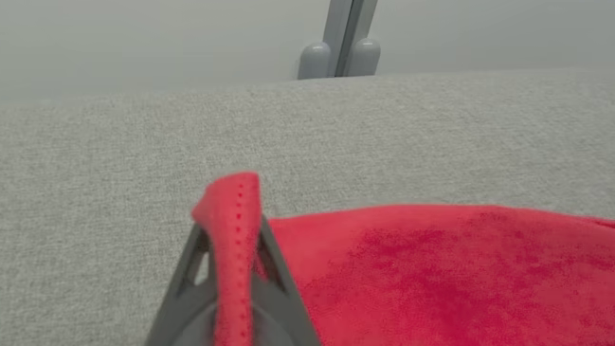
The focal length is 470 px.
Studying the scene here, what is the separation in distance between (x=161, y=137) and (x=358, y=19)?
41.0cm

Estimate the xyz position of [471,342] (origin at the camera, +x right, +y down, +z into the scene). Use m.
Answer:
(0.057, 0.060, 0.169)

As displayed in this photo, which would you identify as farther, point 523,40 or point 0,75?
point 523,40

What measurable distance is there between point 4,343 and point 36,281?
2.6 centimetres

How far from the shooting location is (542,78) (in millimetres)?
349

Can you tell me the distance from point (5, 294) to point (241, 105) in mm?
161

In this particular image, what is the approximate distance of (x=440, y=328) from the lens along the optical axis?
0.544 feet

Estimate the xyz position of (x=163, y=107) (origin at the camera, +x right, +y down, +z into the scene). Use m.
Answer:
(-0.083, -0.038, 0.263)

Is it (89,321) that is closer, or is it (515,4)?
(89,321)

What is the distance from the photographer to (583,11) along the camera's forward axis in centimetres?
66.9

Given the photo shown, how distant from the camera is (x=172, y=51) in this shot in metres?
0.545

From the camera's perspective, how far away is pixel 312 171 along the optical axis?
0.234 meters

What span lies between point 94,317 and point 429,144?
191 mm

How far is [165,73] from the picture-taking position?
560mm

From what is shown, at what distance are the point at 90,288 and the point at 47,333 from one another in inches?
0.86

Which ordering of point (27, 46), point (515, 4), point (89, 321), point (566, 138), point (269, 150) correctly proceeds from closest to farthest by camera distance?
1. point (89, 321)
2. point (269, 150)
3. point (566, 138)
4. point (27, 46)
5. point (515, 4)

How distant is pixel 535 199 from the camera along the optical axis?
0.241 m

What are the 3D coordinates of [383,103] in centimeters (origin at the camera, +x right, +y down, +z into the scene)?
(4.5, -4.2, 29.3)

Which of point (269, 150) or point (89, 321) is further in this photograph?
point (269, 150)

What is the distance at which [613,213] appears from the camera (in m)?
0.241

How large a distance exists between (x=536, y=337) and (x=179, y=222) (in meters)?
0.144

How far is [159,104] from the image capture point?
0.265 metres

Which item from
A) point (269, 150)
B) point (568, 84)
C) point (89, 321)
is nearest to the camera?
point (89, 321)
